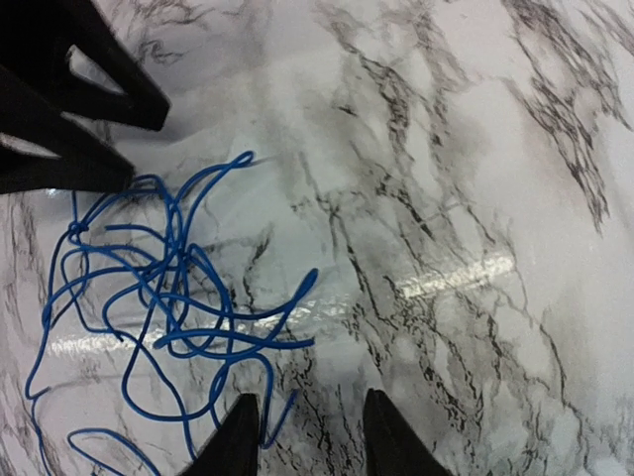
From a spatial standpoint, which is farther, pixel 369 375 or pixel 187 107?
pixel 187 107

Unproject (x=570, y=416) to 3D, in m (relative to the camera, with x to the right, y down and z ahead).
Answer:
(0.104, 0.071, 0.095)

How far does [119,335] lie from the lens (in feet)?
0.440

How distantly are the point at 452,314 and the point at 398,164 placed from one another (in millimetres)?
58

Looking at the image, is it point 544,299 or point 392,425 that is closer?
point 392,425

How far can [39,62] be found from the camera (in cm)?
9.7

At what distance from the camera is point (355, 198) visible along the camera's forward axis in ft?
0.404

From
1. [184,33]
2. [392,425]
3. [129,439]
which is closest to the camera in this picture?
[392,425]

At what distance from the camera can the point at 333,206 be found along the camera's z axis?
0.124 metres

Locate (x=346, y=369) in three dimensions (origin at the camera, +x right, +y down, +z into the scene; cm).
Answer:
(1.3, 4.7, 11.5)

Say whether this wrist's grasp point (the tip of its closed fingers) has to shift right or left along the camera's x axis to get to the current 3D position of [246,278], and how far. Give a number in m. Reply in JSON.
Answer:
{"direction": "left", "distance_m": 0.025}

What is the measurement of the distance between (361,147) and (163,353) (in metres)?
0.115

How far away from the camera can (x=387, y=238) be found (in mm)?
119

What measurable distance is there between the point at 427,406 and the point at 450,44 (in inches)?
5.77

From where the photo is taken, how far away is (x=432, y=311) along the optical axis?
0.369 feet

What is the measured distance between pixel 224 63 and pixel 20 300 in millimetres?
178

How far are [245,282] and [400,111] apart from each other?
8.9 centimetres

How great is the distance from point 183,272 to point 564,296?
14.9 cm

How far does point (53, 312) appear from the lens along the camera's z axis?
0.144m

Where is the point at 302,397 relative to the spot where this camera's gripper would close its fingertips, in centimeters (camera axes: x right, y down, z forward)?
(-0.3, 0.7, 2.3)

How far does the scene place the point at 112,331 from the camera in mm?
135

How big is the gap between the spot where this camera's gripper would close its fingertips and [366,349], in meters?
0.031

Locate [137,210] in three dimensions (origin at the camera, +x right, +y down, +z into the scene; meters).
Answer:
(-0.077, -0.011, 0.140)

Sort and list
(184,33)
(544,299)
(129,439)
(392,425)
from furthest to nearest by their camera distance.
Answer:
(184,33) > (129,439) > (544,299) > (392,425)

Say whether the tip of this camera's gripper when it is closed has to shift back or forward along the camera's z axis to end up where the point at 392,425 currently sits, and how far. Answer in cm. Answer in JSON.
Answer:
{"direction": "back", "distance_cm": 1.9}

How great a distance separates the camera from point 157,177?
140 millimetres
